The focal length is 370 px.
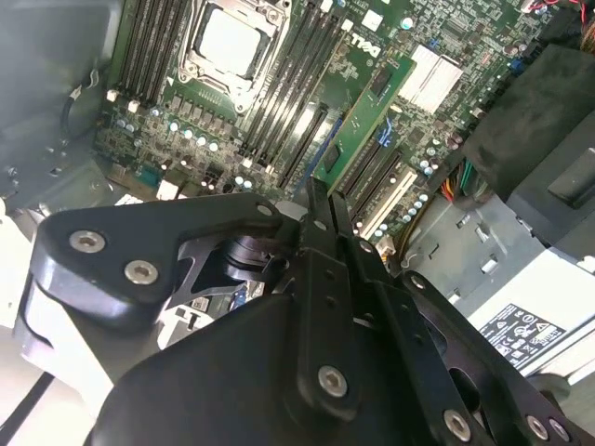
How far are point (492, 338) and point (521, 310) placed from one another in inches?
1.20

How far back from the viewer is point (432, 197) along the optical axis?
1.211 feet

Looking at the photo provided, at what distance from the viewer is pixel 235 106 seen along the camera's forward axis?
1.101 ft

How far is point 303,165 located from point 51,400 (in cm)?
177.9

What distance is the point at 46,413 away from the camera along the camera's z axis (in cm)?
151.5

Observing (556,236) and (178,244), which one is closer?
(178,244)

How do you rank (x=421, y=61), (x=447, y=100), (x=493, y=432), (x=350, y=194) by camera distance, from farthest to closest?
(x=350, y=194) > (x=447, y=100) > (x=421, y=61) > (x=493, y=432)

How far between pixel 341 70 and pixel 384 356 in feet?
0.916

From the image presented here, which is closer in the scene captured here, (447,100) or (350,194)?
(447,100)

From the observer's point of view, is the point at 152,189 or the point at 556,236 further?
the point at 152,189

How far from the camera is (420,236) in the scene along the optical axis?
364 millimetres

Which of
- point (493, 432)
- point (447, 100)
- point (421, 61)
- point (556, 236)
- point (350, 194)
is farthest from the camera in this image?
point (350, 194)

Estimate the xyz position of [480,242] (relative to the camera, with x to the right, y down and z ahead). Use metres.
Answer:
(0.141, 0.017, 0.280)

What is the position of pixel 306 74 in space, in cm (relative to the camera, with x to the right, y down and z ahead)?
(0.9, -12.5, 31.6)

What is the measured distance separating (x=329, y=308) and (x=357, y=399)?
2.2 cm

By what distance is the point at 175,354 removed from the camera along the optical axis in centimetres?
6.5

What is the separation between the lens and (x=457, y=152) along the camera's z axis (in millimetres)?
328

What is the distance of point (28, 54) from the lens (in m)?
0.224

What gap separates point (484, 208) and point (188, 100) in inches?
10.72

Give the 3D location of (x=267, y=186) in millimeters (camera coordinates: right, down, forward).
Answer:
(-30, -35, 379)

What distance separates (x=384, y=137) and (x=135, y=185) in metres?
0.245

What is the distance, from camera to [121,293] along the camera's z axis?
2.69 inches

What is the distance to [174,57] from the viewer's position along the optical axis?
0.320 m
